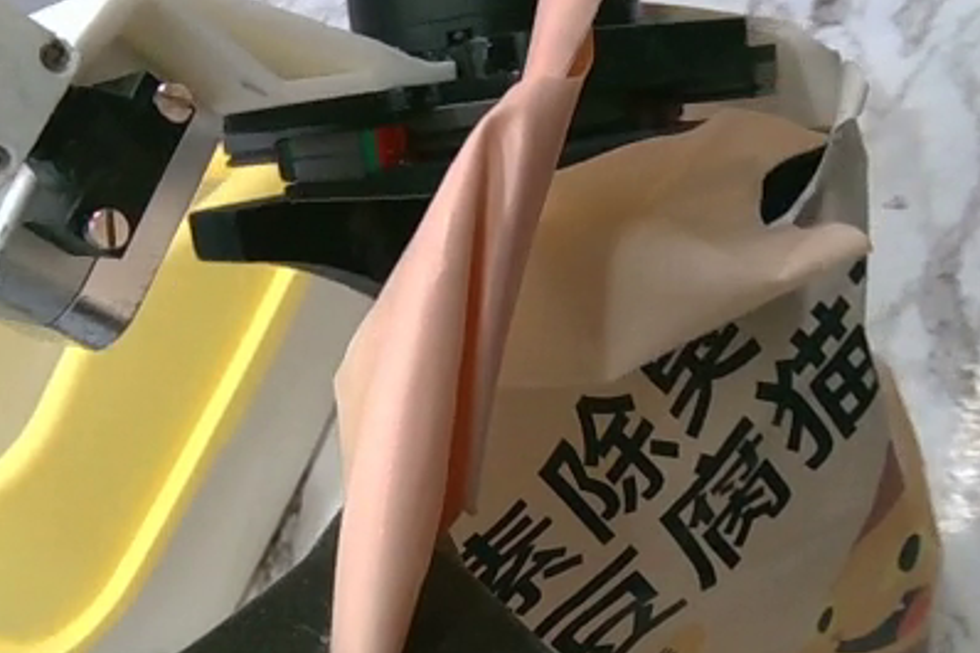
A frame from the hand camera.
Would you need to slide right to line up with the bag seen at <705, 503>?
Yes
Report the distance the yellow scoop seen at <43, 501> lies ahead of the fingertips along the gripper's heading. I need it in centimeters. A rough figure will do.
About 14 cm.
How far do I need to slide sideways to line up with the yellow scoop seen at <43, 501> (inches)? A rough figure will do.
Close to 6 in left.
